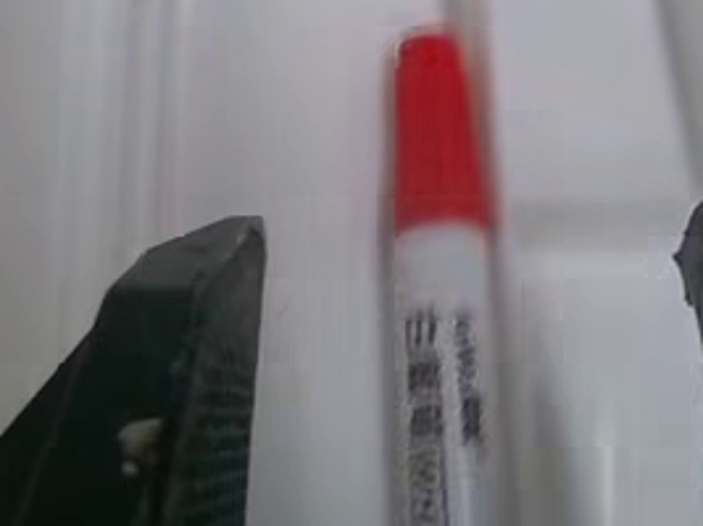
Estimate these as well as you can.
Locate a red marker with one point.
x=438, y=311

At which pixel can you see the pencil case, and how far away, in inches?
I can't find the pencil case in this picture.

